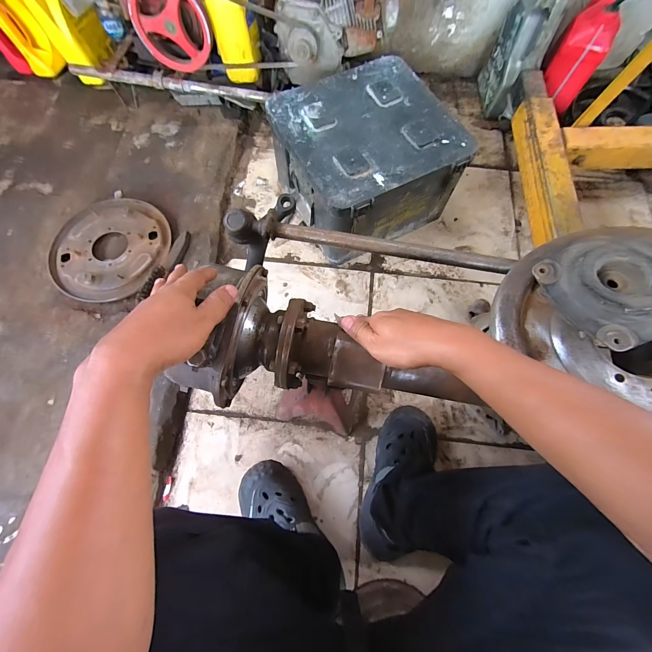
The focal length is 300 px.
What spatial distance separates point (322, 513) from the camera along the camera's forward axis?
601mm

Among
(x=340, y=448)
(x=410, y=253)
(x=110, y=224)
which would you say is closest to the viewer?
(x=410, y=253)

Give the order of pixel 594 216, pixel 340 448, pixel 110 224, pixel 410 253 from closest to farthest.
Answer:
pixel 410 253 → pixel 340 448 → pixel 110 224 → pixel 594 216

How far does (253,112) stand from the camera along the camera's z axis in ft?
3.05

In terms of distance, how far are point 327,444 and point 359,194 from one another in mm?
529

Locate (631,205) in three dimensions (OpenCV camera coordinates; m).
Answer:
(0.899, -0.354, 0.882)

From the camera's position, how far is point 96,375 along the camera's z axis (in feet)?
0.69

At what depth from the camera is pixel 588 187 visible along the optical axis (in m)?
0.89

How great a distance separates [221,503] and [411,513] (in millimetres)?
376

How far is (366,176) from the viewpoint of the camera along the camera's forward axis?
24.48 inches

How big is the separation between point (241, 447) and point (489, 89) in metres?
1.22

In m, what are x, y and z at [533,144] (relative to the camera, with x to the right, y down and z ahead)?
(0.508, -0.444, 0.733)

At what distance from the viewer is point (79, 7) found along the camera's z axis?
2.260 feet

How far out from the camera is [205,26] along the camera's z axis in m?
0.71

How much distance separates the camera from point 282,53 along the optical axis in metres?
0.77

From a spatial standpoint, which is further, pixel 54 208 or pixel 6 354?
pixel 54 208

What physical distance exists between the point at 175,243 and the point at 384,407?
0.65 meters

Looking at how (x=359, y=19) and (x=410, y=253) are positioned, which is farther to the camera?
(x=359, y=19)

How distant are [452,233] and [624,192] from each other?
52.8 centimetres

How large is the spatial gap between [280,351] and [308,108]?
0.60m

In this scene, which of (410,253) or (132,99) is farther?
(132,99)

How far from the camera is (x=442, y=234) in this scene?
841 mm

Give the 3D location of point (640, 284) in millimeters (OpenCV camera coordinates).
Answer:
(338, -44, 323)
